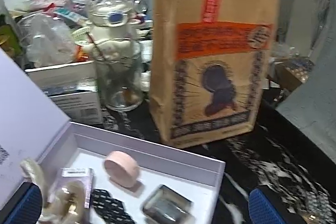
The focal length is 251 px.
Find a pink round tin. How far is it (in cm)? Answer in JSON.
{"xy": [123, 169], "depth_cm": 30.2}
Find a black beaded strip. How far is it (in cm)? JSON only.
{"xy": [117, 220], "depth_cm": 27.3}
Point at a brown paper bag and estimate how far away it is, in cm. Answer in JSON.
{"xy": [211, 64], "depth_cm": 29.5}
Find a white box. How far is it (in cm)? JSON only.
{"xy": [215, 169], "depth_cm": 29.7}
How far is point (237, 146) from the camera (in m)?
0.375
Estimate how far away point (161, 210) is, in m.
0.270
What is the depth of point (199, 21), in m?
0.251
